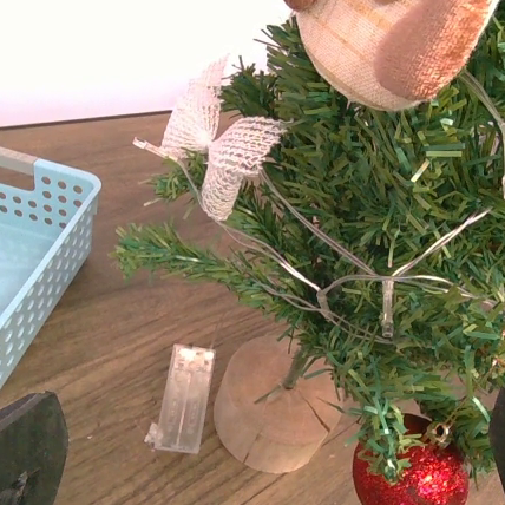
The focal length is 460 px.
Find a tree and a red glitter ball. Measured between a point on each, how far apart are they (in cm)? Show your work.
Tree: pixel (385, 181), depth ≈ 17.2 cm
Red glitter ball: pixel (427, 499), depth ≈ 17.8 cm
Offset across the image ≈ 12.4 cm
Depth offset = 17.8 − 17.2 = 0.6 cm
Distance = √(offset across the image² + depth offset²) = √(12.4² + 0.6²) = 12.4 cm
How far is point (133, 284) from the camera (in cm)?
45.1
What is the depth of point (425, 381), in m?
0.19
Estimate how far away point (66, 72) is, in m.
0.61
